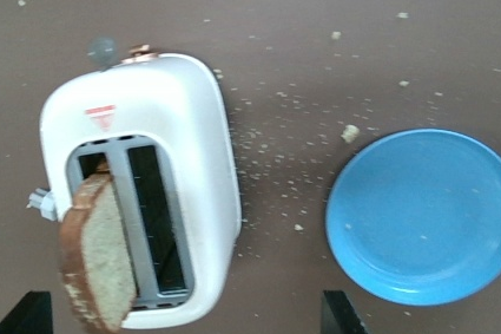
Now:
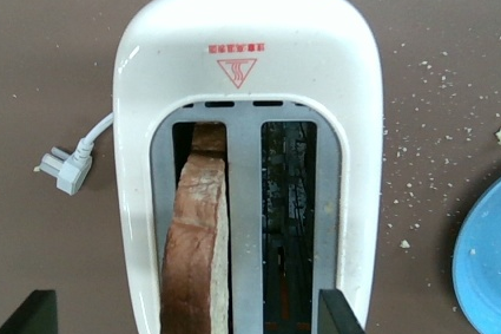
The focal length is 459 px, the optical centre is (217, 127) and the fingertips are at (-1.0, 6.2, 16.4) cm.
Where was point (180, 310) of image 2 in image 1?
[66, 250]
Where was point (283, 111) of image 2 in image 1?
[135, 141]
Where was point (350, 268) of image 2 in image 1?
[193, 230]
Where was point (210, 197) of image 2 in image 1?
[90, 193]
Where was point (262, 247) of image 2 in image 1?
[144, 226]
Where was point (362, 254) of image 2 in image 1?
[200, 221]
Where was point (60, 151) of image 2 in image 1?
[42, 190]
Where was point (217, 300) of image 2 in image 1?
[101, 252]
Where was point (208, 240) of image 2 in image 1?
[83, 214]
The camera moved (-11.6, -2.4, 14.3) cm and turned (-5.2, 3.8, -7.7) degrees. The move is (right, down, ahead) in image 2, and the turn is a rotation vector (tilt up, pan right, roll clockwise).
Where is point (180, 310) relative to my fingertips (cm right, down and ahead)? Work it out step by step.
Same point in image 1: (66, 250)
Lens distortion: small
Corrected for the turn = (66, 250) rotated by (5.2, -3.8, 7.7) degrees = (22, 186)
Disparity in x = 22 - 180 = -158 px
Pixels from centre = 22 - 217 = -195 px
Depth = (focal length × move right - pixels from centre × move ahead) / disparity = (459 × (-11.6) - (-195) × 14.3) / (-158) = (-5324.4 - (-2788.5)) / (-158) = -2535.9 / (-158) = 16.1 cm
Right of the camera = (x - centre x) × depth / focal length = (180 - 217) × 16.1 / 459 = -1.3 cm
Down from the camera = (y - centre y) × depth / focal length = (310 - 127) × 16.1 / 459 = 6.4 cm
Offset = (right, down, depth) - fingertips = (-1.3, 6.4, 16.1) - (-1.0, 6.2, 16.4) = (-0.3, 0.2, -0.3) cm
Between the fingers? yes
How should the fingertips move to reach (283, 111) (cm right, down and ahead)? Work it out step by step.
Same point in image 1: (135, 141)
Lens distortion: small
Corrected for the turn = (135, 141) rotated by (5.2, -3.8, 7.7) degrees = (105, 86)
Disparity in x = 105 - 283 = -178 px
Pixels from centre = 105 - 217 = -112 px
Depth = (focal length × move right - pixels from centre × move ahead) / disparity = (459 × (-11.6) - (-112) × 14.3) / (-178) = (-5324.4 - (-1601.6)) / (-178) = -3722.8 / (-178) = 20.9 cm
Right of the camera = (x - centre x) × depth / focal length = (283 - 217) × 20.9 / 459 = 3.0 cm
Down from the camera = (y - centre y) × depth / focal length = (111 - 127) × 20.9 / 459 = -0.7 cm
Offset = (right, down, depth) - fingertips = (3.0, -0.7, 20.9) - (-1.0, 6.2, 16.4) = (4.0, -6.9, 4.5) cm
Between the fingers? no
